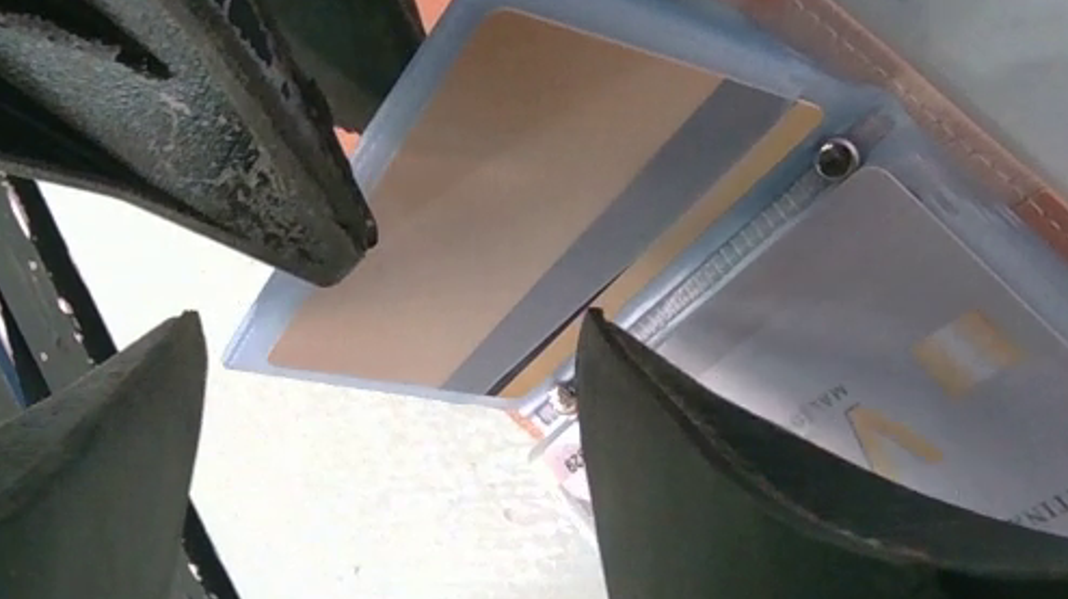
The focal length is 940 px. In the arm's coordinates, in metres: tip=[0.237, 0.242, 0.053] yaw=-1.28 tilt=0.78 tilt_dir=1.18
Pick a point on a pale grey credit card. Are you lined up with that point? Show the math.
Pale grey credit card: pixel (863, 338)
Where the gripper would land, going straight down: (395, 331)
Gap right in the image ≈ 0.063 m
Gap up in the image ≈ 0.009 m
Image right, in the arm's axes = (cos(yaw), sin(yaw)) = (cos(-1.28), sin(-1.28)) = (0.287, -0.958)
Image up, in the arm's axes = (-sin(yaw), cos(yaw)) = (0.958, 0.287)
Move = gap right × image right + gap up × image up = 0.063 × (0.287, -0.958) + 0.009 × (0.958, 0.287) = (0.027, -0.058) m
New position = tip + move = (0.237, 0.242) + (0.027, -0.058) = (0.264, 0.184) m
Length of the move = √(0.027² + (-0.058)²) = 0.064 m
Lined up (within 0.02 m)? 0.064 ≥ 0.02, so no
